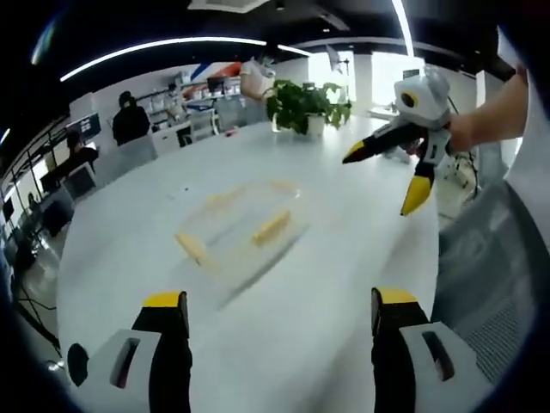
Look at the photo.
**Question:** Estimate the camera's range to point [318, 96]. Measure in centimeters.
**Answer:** 63.6cm

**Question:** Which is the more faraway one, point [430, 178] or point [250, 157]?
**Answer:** point [250, 157]

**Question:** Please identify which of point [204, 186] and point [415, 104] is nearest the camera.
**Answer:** point [415, 104]

